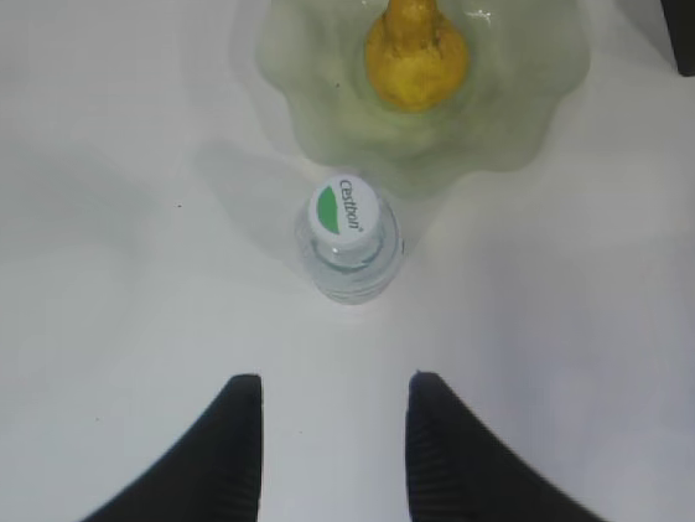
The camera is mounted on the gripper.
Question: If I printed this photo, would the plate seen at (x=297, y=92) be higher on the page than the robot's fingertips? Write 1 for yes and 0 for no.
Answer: 1.

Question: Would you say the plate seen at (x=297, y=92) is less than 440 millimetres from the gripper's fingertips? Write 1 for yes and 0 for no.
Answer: 1

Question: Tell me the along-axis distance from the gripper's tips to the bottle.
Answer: Still 146 millimetres.

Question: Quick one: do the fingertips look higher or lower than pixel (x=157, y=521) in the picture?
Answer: In the picture, the fingertips appear higher than pixel (x=157, y=521).

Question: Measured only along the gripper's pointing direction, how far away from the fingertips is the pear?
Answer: Approx. 314 millimetres.

